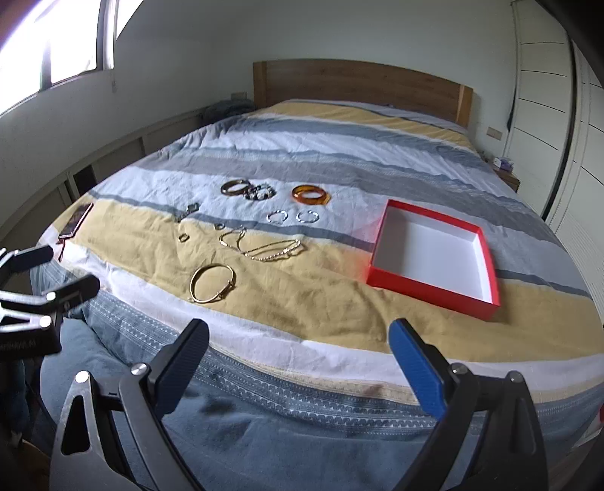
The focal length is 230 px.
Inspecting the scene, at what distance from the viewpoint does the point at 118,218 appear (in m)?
0.428

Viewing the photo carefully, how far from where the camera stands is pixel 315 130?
3.359 feet

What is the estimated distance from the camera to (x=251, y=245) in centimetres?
37.2

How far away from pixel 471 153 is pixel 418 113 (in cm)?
64.7

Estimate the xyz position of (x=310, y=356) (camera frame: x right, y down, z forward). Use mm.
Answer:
(12, 108, 228)

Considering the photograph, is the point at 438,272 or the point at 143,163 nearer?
the point at 438,272

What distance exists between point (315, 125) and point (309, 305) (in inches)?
44.81

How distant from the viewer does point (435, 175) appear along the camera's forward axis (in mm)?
633

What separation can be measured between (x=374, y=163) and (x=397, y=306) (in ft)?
1.767

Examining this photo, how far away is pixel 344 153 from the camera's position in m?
0.718

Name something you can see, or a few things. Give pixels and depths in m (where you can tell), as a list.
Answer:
- nightstand (506,174)
- gold chain necklace (261,246)
- amber bangle (311,194)
- empty red box (433,257): 0.351 m
- gold bangle (211,282)

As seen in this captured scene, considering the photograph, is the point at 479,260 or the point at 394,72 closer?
the point at 479,260

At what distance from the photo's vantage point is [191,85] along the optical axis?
144.0cm

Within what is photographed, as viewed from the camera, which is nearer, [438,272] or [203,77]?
[438,272]

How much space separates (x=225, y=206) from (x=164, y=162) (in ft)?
1.627

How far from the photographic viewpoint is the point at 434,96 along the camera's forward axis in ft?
4.187

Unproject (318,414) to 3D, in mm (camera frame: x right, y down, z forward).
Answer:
(18, 150, 179)

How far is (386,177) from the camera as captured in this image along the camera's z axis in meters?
0.582
